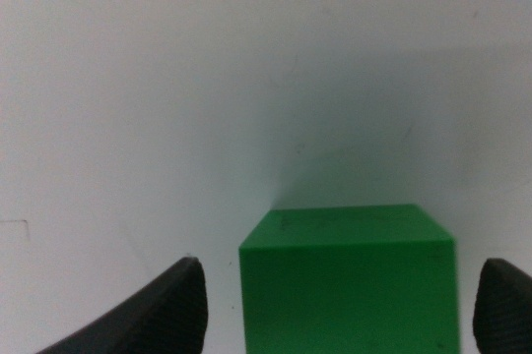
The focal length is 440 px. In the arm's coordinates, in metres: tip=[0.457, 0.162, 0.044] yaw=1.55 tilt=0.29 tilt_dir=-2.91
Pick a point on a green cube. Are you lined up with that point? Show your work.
Green cube: at (349, 288)
Spot straight below the gripper: (340, 294)
Gap right in the picture ≈ 0.003 m
Gap up in the picture ≈ 0.006 m
Picture right, in the arm's axes = (cos(yaw), sin(yaw)) = (cos(1.55), sin(1.55)) = (0.021, 1.000)
Picture up, in the arm's axes = (-sin(yaw), cos(yaw)) = (-1.000, 0.021)
Move = gap right * picture right + gap up * picture up = 0.003 * (0.021, 1.000) + 0.006 * (-1.000, 0.021) = (-0.006, 0.003) m
New position = tip + move = (0.457, 0.162) + (-0.006, 0.003) = (0.451, 0.165) m
Distance to move = sqrt((-0.006)^2 + 0.003^2) = 0.007 m
Lined up (within 0.02 m)? 0.007 < 0.02, so yes
